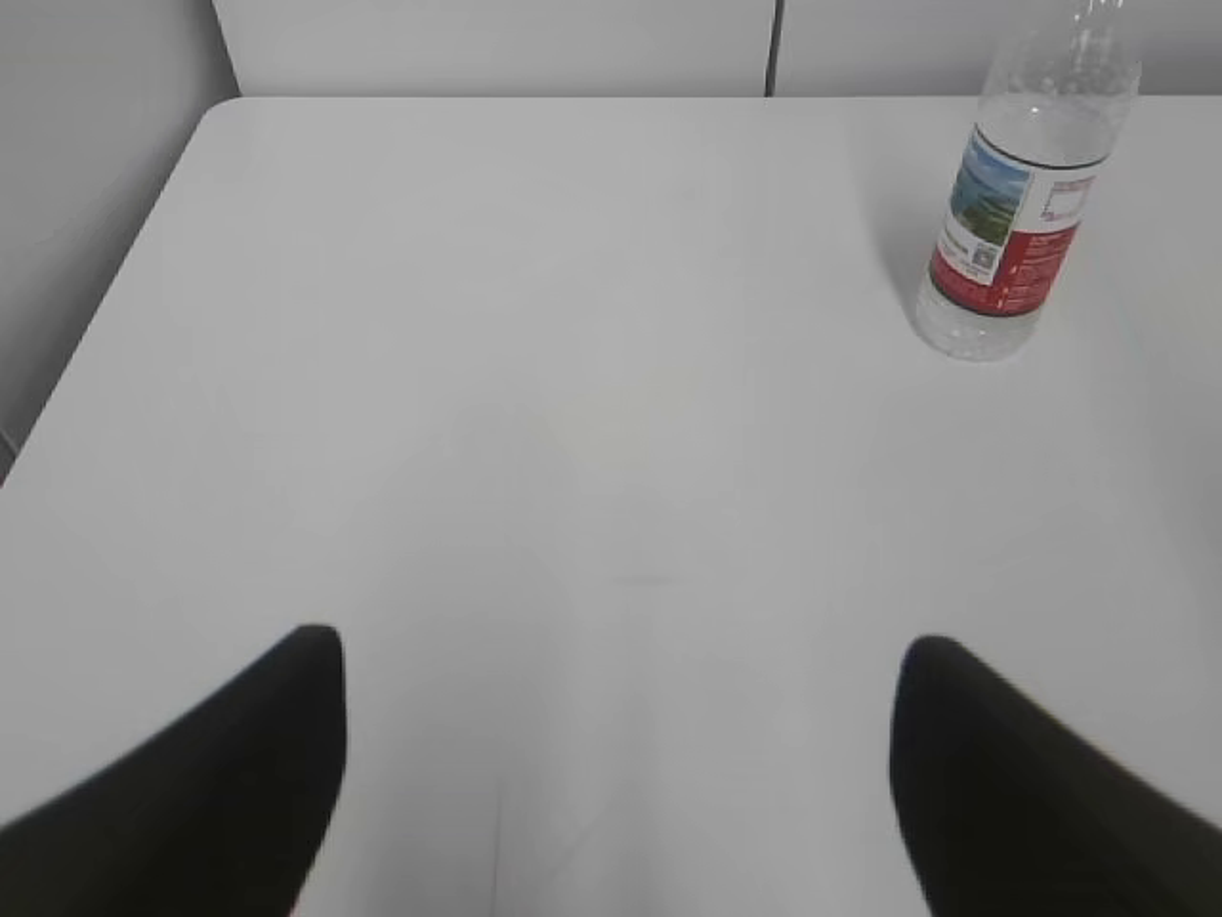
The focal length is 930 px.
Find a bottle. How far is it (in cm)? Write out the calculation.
Pixel: (1024, 211)
Edge pixels: (963, 154), (1088, 196)
Apparent size = √((1088 − 963)² + (196 − 154)²) = 132 px
Physical size ≈ 5.6 cm
Distance = focal length × physical size / apparent size = 930 × 5.6 / 132 = 39.5 cm
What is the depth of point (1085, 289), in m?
0.52
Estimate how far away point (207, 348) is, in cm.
49.8
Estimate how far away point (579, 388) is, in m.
0.47
